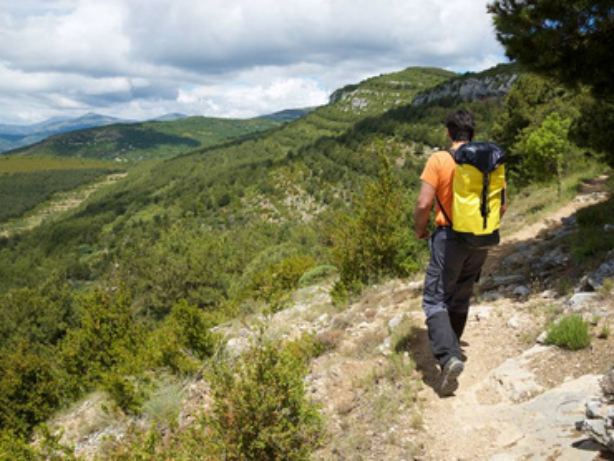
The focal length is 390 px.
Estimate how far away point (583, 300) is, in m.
4.910
